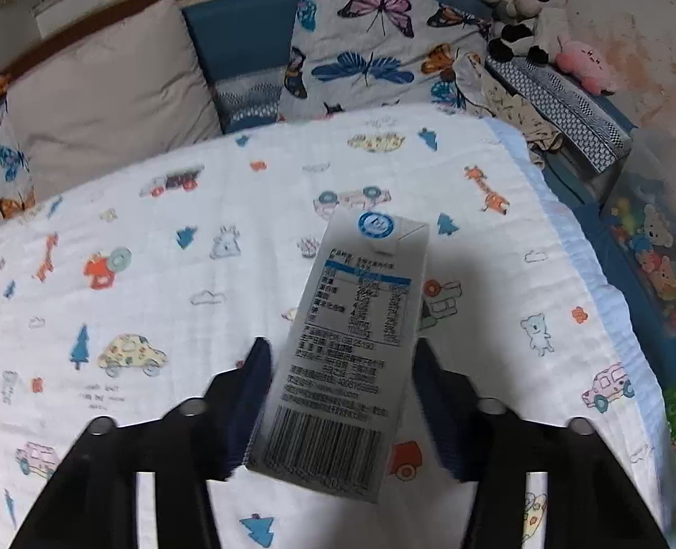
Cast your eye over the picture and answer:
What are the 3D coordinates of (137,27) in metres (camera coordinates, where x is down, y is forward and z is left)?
(-0.610, 0.524, 0.504)

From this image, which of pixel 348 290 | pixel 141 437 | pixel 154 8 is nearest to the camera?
pixel 141 437

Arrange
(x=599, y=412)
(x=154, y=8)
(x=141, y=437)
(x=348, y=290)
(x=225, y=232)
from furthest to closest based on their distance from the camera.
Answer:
(x=154, y=8)
(x=225, y=232)
(x=599, y=412)
(x=348, y=290)
(x=141, y=437)

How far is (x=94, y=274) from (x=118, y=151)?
2.162ft

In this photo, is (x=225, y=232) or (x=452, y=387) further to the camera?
(x=225, y=232)

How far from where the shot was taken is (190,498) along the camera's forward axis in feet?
0.156

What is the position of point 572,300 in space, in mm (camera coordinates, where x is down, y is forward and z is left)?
(19, 177, -155)

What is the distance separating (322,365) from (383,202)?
151mm

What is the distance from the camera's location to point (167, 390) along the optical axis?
6.01 inches

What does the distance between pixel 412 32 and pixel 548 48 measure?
42.1 centimetres

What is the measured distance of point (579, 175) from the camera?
67.3cm

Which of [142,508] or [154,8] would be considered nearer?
[142,508]

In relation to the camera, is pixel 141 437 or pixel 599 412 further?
pixel 599 412

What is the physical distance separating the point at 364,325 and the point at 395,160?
7.10 inches

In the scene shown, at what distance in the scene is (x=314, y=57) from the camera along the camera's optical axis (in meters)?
0.715

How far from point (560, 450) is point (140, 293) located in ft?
0.735

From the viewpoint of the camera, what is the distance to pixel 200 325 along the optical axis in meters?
0.174

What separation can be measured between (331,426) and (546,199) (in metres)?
0.245

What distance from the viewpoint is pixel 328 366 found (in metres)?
0.097

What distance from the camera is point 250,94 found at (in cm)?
84.2

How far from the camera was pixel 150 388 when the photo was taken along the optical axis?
6.02 inches

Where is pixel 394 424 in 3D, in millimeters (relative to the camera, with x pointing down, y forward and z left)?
(44, 88, -16)

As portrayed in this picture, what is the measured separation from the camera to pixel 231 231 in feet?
0.688
